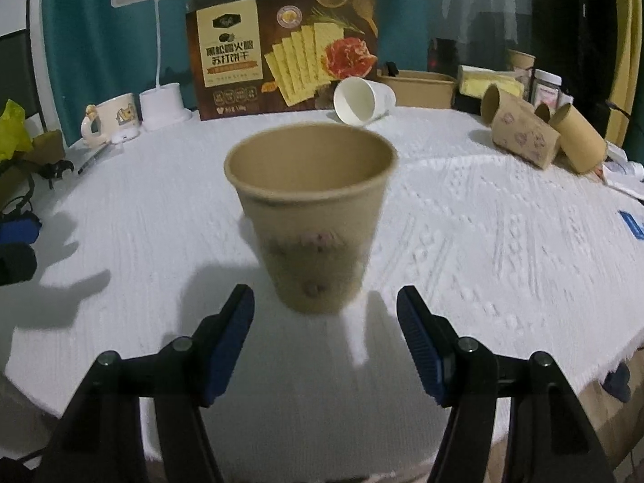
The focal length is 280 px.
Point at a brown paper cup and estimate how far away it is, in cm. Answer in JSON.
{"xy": [313, 216], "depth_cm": 9.4}
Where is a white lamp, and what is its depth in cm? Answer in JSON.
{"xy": [162, 94], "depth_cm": 45.1}
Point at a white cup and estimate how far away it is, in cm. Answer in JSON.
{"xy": [361, 101], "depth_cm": 37.0}
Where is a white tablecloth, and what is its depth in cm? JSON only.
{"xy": [478, 230], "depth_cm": 19.2}
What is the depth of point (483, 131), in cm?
37.2
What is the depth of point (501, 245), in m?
0.177
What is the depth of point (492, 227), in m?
0.194
